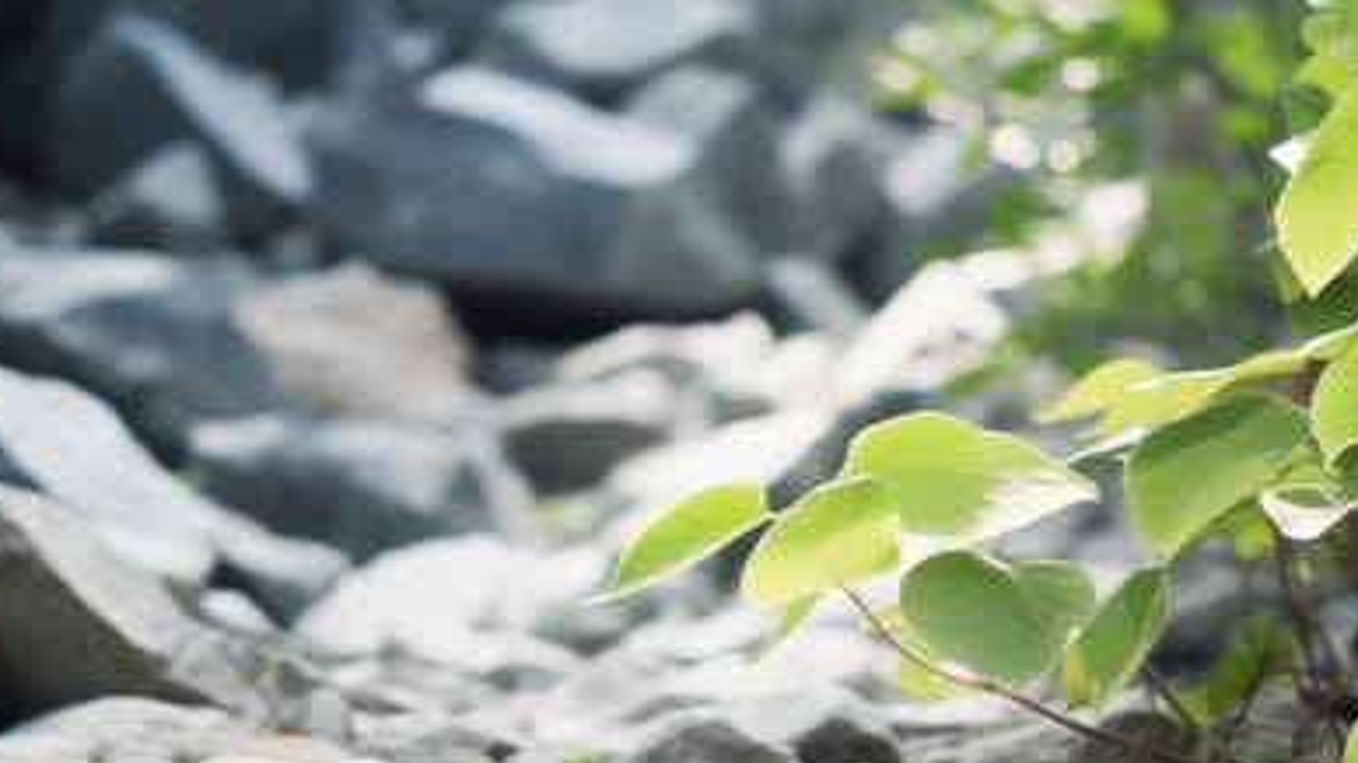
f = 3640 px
<question>Relative to the point at (673, 761), how far back does the rock @ (19, 439) sit? Answer in centimetres. Roughly is fine.</question>
<answer>33 centimetres</answer>
<question>Relative to the green leaf @ (960, 477), how far back does the point at (5, 575) sit? Answer in centimetres. Roughly is fine.</question>
<answer>36 centimetres</answer>
<question>Relative to the point at (1195, 453), how far back does the point at (22, 638) sit? Answer in centimetres. Roughly is fine.</question>
<answer>38 centimetres</answer>
<question>Based on this photo, what's the distance between the rock @ (19, 439) and the green leaf @ (960, 477)? Answer in centimetres. Roughly is fine.</question>
<answer>77 centimetres</answer>
<question>Please estimate how far the point at (1195, 453) lies from the point at (673, 761). Answer in centimetres. Roughly is fine.</question>
<answer>38 centimetres</answer>
